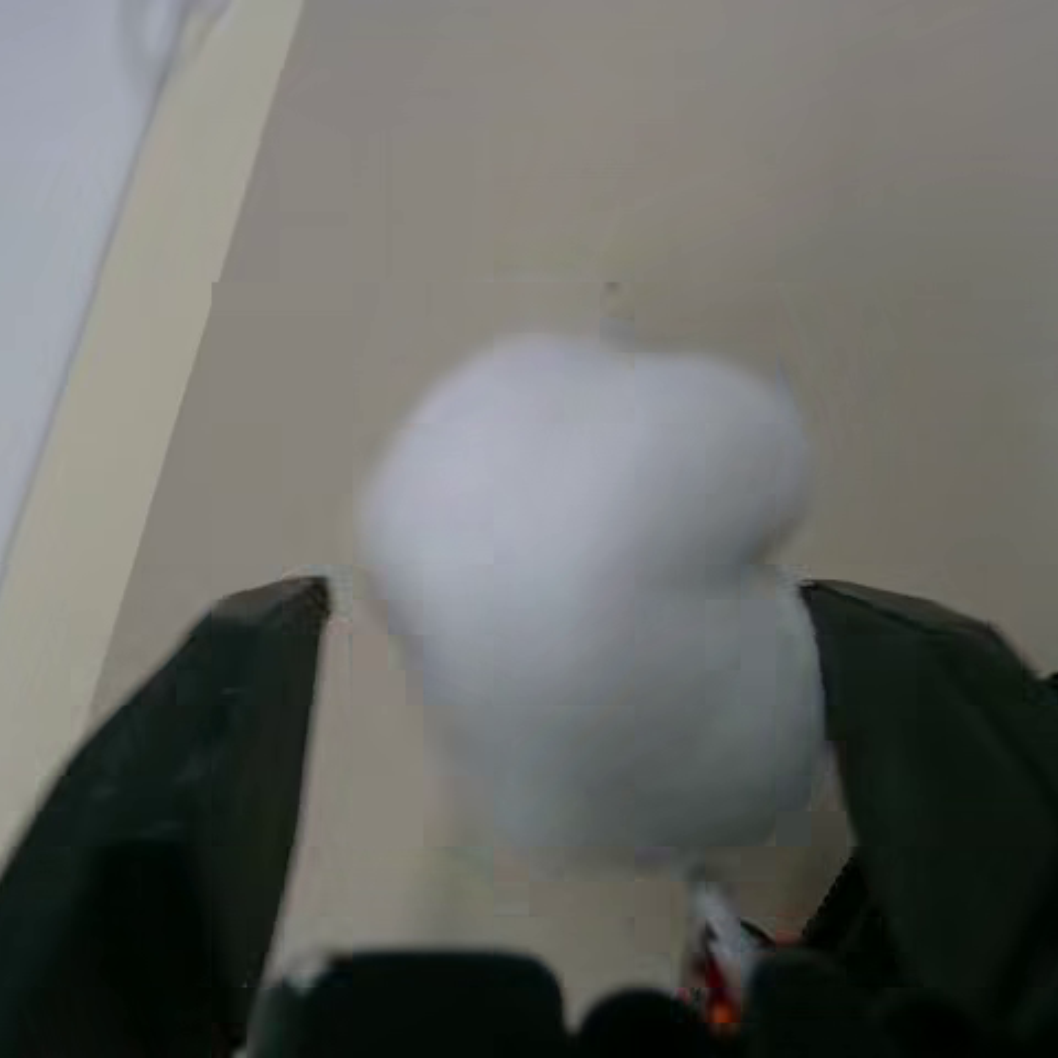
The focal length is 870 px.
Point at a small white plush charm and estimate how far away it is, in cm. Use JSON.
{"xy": [574, 516], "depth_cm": 8.3}
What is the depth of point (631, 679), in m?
0.084
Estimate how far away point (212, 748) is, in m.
0.065
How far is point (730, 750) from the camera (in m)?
0.087
